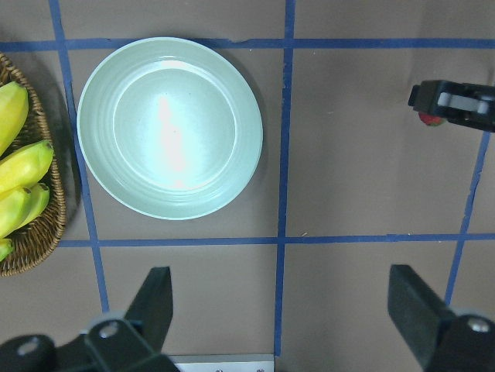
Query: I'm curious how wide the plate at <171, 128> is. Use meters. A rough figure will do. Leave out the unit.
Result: 0.20
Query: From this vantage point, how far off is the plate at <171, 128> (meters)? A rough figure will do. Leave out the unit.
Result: 0.40
